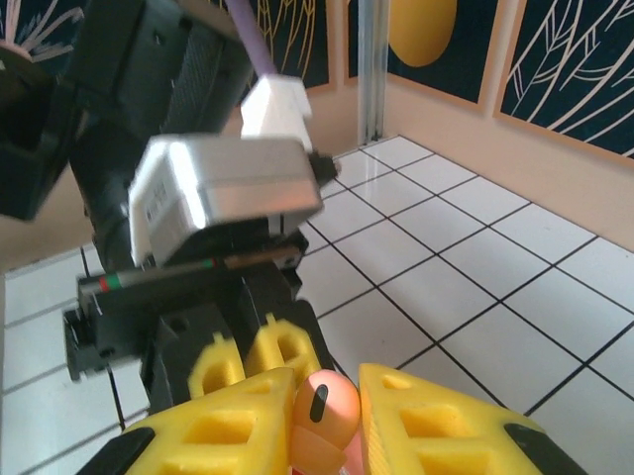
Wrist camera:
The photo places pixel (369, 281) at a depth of 48.4 cm.
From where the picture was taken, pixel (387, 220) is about 57.6 cm away.
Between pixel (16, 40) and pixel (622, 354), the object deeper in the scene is pixel (16, 40).
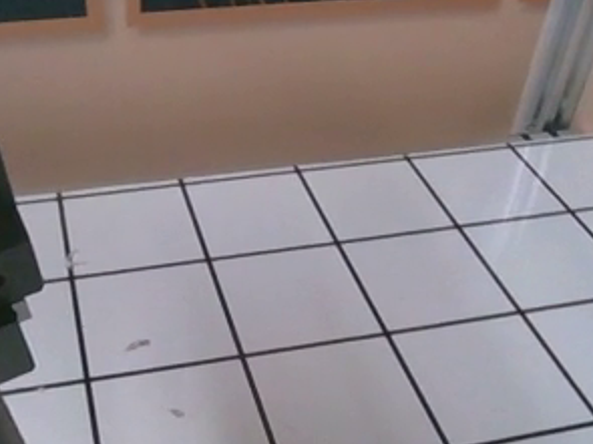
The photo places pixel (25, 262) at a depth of 16.2 cm.
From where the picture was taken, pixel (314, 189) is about 66.9 cm away.
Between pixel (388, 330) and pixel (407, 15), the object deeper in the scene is pixel (407, 15).
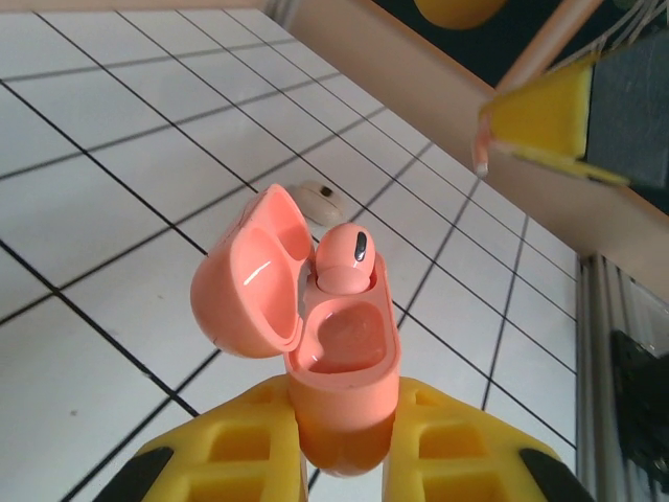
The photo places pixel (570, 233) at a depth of 73.1 cm.
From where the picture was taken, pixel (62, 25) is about 44.3 cm away.
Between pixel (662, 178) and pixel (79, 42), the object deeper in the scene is pixel (79, 42).
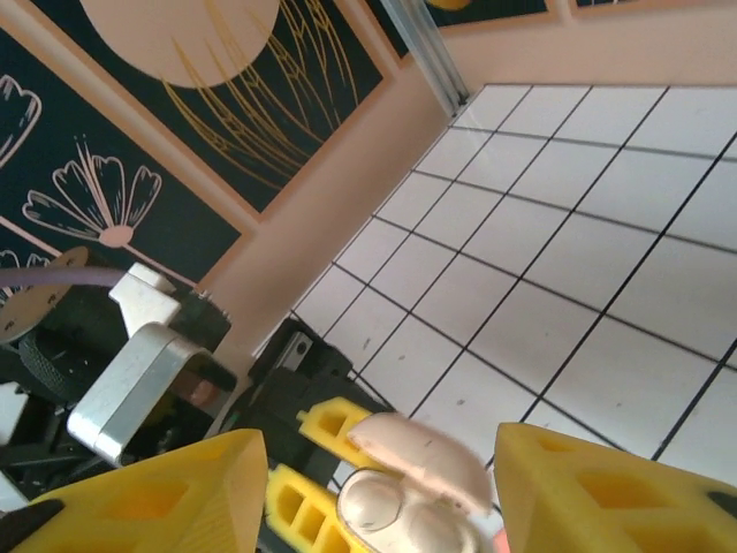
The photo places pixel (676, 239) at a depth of 42.8 cm.
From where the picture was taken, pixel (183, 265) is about 68.9 cm away.
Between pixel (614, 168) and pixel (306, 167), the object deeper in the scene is pixel (306, 167).
